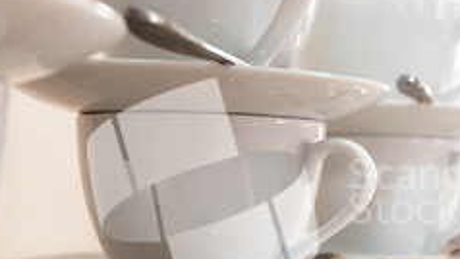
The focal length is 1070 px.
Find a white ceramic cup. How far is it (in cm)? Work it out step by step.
Location: (209, 192)
Edge pixels: (86, 188), (368, 196)
Apparent span = √((368 − 86)² + (196 − 188)²) = 282 px
True span ≈ 10.5 cm
Depth = focal length × true span / apparent span = 1070 × 10.5 / 282 = 39.8 cm
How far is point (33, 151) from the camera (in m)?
0.575
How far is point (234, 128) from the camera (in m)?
0.393
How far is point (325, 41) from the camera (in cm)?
55.7
